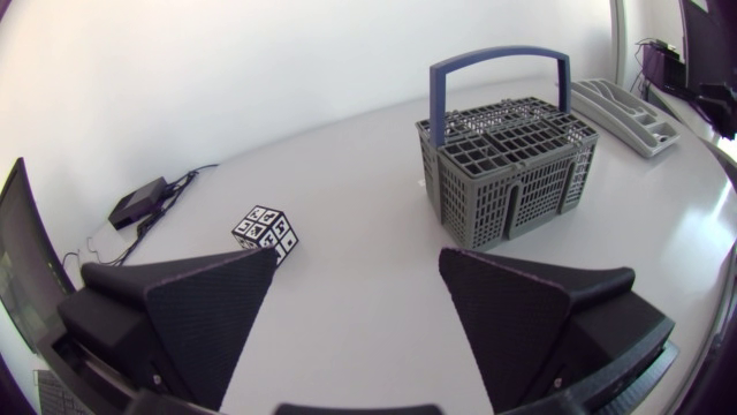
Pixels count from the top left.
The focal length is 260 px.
Prompt: In this picture, how far from the camera is the grey basket located at (506, 173)? Use centimeters. Return JSON.
Response: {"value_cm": 21}

Prompt: Which is at less depth: the point at (271, 119) or the small marker cube located at (265, 228)? Return JSON.
Response: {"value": "small marker cube located at (265, 228)"}

Prompt: Give me the depth of the point at (272, 73). Use centimeters. Return JSON.
Response: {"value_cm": 63}

Prompt: What distance separates the point at (316, 336) from the camera? Use centimeters. Return JSON.
Response: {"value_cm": 25}

Prompt: What's the distance to the point at (196, 23) from the camera position? Use centimeters. Return JSON.
Response: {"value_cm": 50}

Prompt: Am I right that the point at (219, 349) is closer to the camera than the point at (347, 45), or not? Return JSON.
Response: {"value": true}

